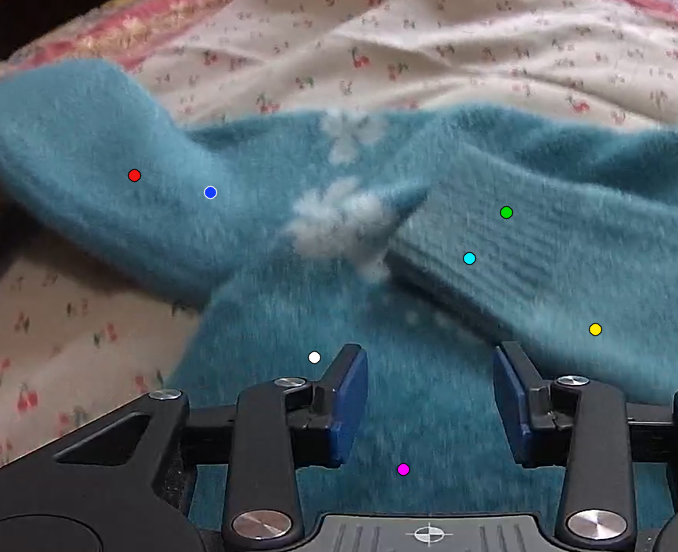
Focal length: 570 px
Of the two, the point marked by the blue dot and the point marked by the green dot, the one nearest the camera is the point marked by the green dot.
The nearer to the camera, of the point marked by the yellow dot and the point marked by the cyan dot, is the point marked by the yellow dot.
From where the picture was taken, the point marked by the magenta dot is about 0.17 m away.
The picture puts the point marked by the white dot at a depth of 0.20 m.
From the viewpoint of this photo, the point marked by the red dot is 0.28 m away.
